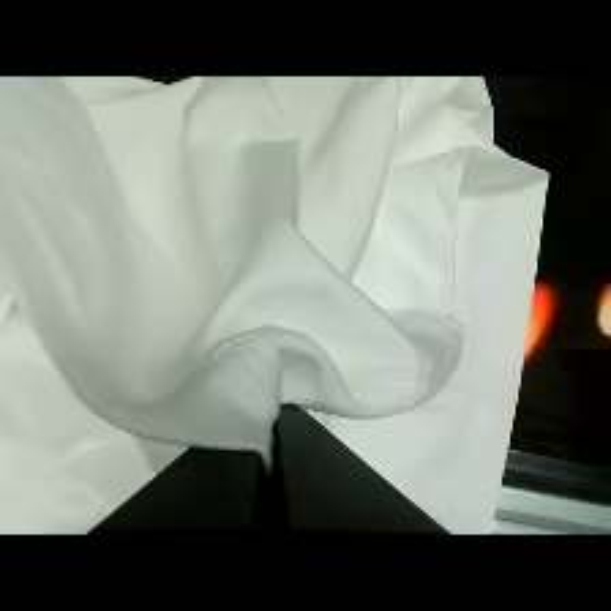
| the spot at 527,484 z distance from camera (centimeters) | 37.0 |
| camera depth of the spot at 574,358 (centimeters) | 34.7 |
| camera range to the spot at 514,489 (centimeters) | 37.1 |
| lens-to-spot at 579,325 distance (centimeters) | 34.1 |
